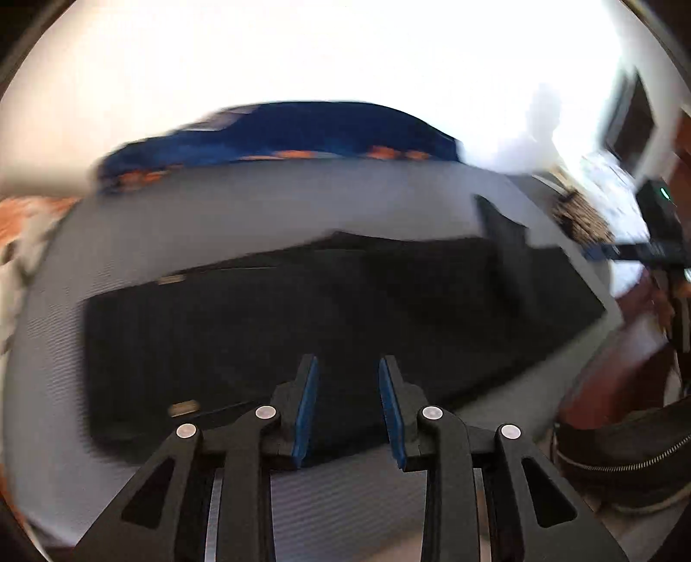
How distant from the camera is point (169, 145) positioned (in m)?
0.358

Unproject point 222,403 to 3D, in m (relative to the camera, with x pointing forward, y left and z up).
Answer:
(0.174, 0.093, -0.084)

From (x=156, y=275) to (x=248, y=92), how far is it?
16.43 inches

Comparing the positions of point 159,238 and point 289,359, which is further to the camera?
point 159,238

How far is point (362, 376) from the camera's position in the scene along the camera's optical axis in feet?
0.703

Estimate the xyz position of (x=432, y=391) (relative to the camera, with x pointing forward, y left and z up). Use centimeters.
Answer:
(21.5, -7.7, -8.7)

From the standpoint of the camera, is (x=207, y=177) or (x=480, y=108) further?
(x=480, y=108)

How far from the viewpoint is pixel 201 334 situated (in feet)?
0.658

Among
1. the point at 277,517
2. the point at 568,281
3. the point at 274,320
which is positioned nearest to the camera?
the point at 277,517

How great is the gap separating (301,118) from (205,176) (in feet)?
0.687

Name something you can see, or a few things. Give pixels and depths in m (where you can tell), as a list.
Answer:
- floral pillow (22, 242)
- rolled blue blanket (298, 134): 0.435 m
- grey mesh bed (268, 208)
- black pants (302, 329): 0.231 m

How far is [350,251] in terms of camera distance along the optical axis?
0.291 meters

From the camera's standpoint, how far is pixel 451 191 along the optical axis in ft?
1.606

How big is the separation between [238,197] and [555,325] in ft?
1.665

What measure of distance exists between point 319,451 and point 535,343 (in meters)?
0.278

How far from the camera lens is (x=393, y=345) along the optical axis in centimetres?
23.8

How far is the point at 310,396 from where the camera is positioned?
91 millimetres

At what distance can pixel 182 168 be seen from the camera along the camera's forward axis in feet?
1.368
